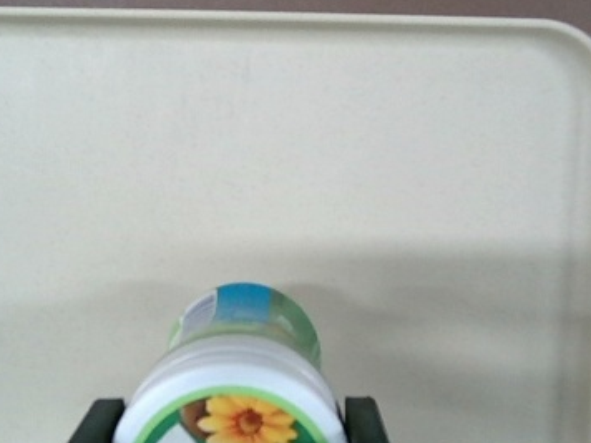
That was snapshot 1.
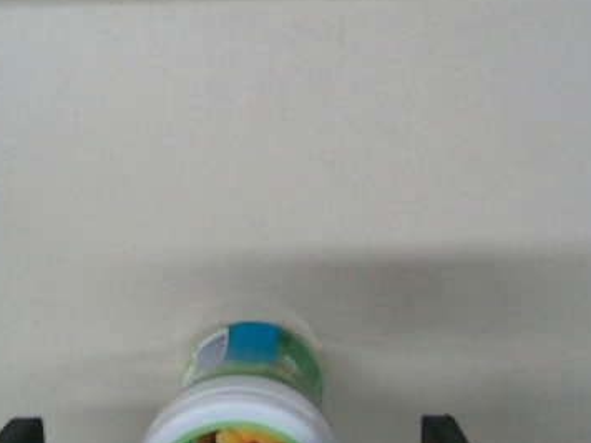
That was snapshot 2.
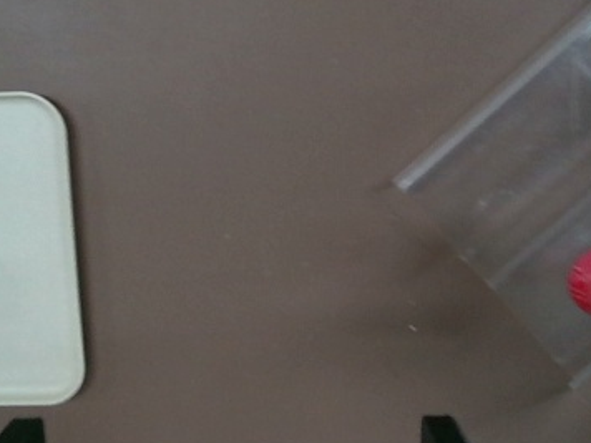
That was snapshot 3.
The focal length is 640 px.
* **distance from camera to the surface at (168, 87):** 0.512 meters
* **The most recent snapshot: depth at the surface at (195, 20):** 0.503 meters
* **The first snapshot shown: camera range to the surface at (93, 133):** 0.265 meters
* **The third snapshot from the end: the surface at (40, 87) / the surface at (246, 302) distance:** 0.142 meters
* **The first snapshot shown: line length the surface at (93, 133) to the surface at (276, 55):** 0.083 meters
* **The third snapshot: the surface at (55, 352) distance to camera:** 0.550 meters
